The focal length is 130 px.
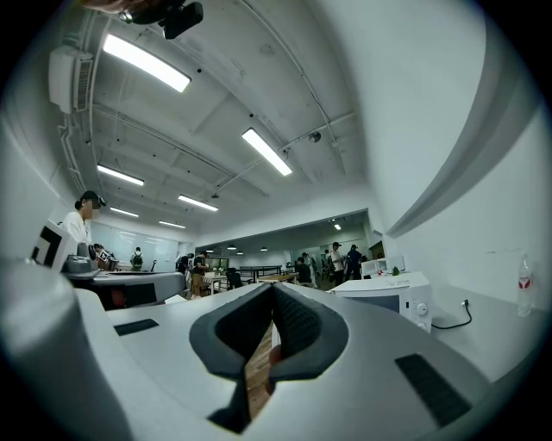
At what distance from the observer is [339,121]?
1657 mm

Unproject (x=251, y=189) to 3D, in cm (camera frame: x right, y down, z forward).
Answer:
(-72.6, -87.7, 406.9)

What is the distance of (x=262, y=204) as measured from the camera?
4306mm

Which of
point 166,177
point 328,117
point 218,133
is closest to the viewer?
point 328,117

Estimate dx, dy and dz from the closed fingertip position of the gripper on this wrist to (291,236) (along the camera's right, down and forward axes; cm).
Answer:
(76.6, 76.4, 542.6)

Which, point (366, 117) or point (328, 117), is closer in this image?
point (366, 117)

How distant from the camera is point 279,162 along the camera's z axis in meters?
2.160

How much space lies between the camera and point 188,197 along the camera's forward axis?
10.003ft

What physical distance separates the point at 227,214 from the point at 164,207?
295.7 cm

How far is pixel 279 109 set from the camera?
1.678 m

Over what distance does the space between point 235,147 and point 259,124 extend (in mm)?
722

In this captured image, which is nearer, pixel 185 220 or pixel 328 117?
pixel 328 117

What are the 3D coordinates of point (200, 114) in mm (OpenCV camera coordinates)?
(-1201, -1689, 1631)

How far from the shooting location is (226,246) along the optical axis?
19.132ft

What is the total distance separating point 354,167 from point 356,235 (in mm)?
3412

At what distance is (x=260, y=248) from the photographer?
5.746 meters

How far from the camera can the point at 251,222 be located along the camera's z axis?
14.436ft

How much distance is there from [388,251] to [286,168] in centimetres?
254.6

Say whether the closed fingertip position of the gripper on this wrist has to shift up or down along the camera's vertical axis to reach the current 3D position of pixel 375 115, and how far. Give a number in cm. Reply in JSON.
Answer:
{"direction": "up", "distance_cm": 107.6}

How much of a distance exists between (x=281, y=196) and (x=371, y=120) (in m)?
3.028

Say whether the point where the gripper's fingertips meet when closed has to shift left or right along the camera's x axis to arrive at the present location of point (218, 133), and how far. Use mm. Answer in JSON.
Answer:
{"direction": "left", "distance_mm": 1012}

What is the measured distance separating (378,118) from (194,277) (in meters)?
4.969

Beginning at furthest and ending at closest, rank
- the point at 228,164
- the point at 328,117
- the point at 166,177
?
the point at 166,177 > the point at 228,164 > the point at 328,117

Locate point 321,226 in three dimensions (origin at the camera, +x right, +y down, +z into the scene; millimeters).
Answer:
(1945, 359, 5219)

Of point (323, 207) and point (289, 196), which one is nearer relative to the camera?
point (323, 207)

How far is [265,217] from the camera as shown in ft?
13.488

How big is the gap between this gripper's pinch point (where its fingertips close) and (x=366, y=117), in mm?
1954
